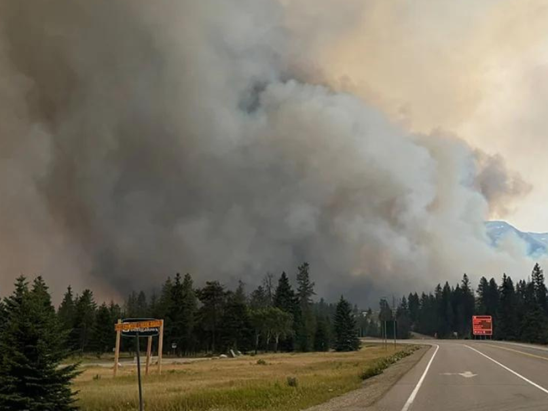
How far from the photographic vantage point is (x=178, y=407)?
2215 centimetres

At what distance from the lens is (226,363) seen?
6531cm

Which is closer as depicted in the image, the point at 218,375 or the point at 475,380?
the point at 475,380

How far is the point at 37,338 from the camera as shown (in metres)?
20.3

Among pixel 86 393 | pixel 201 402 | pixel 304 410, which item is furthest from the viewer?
pixel 86 393

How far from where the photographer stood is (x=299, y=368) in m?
51.5

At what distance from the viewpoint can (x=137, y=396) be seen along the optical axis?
86.0 ft

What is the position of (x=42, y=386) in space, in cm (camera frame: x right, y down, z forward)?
(-816, 636, 1989)

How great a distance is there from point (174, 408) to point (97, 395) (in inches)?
287

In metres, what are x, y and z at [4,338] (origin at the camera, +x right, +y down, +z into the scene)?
(-9.88, 4.87, 20.61)

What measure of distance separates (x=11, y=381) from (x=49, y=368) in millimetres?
1305

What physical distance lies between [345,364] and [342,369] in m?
9.96

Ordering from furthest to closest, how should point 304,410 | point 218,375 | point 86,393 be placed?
point 218,375, point 86,393, point 304,410

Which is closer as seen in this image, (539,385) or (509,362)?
(539,385)

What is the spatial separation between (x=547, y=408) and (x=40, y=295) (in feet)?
56.9

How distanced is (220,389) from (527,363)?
24286 millimetres

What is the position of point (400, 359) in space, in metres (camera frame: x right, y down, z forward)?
(11.42, 13.95, 52.93)

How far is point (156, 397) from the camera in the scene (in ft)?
83.3

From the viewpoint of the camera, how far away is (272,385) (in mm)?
28086

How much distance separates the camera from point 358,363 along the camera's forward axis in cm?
5456

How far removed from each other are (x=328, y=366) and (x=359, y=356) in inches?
1085

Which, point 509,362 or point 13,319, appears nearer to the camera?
point 13,319

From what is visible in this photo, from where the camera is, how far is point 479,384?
2483 cm
